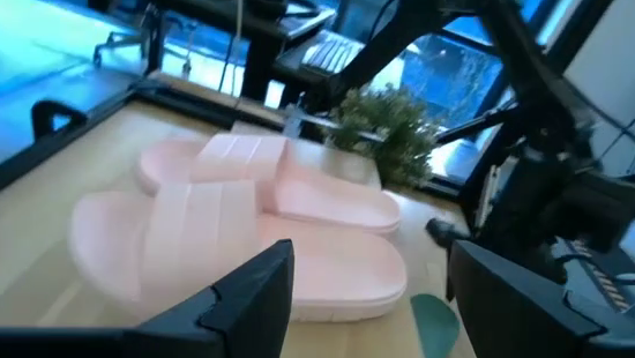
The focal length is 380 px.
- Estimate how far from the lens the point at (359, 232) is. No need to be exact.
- Roughly 34 centimeters from the viewpoint.
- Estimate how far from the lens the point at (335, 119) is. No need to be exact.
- Roughly 62 centimeters from the viewpoint.
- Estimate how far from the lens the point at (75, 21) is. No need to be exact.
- Roughly 314 centimeters from the viewpoint.
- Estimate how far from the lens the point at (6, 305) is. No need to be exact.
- Roughly 36 centimeters from the viewpoint.
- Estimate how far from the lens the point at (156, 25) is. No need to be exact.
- Roughly 211 centimeters from the viewpoint.
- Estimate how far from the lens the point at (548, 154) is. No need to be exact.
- Roughly 41 centimeters from the viewpoint.
